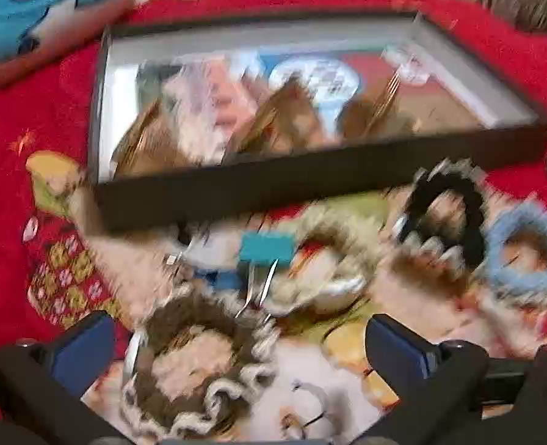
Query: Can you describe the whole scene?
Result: A shallow box with dark sides sits on a colorful printed cloth with red areas, and some brownish, crinkled items are inside it. In front of the box are several fuzzy scrunchie-like rings and a teal binder clip. Dark gripper fingers with blue parts reach in from the lower left and right.
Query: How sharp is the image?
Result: Blurry and grainy
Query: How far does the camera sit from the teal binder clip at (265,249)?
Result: 8.6 in
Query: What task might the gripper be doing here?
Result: Possibly sorting small items into a box
